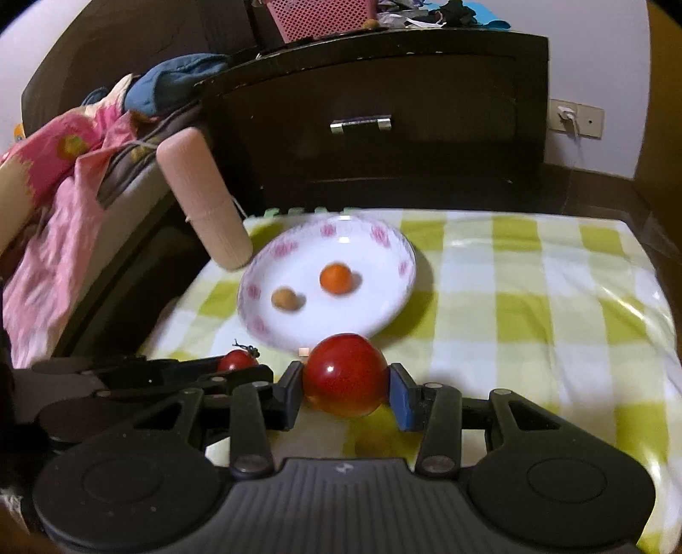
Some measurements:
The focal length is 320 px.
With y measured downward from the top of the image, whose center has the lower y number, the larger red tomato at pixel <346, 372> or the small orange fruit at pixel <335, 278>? the small orange fruit
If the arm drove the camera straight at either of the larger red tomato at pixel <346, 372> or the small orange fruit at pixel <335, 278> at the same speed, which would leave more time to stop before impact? the small orange fruit
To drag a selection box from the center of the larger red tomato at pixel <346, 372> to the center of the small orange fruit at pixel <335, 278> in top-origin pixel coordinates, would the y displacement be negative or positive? negative
